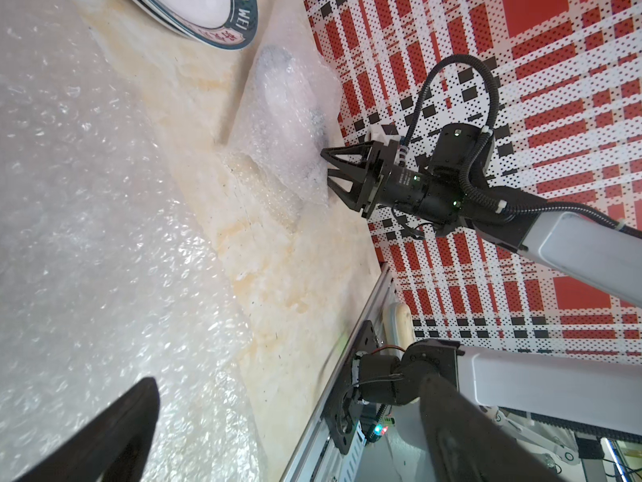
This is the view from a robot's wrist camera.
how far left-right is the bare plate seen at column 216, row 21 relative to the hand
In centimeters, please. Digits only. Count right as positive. -7.8
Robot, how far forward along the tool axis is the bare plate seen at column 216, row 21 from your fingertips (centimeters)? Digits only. 29.9
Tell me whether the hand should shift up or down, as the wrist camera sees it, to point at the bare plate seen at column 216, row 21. up
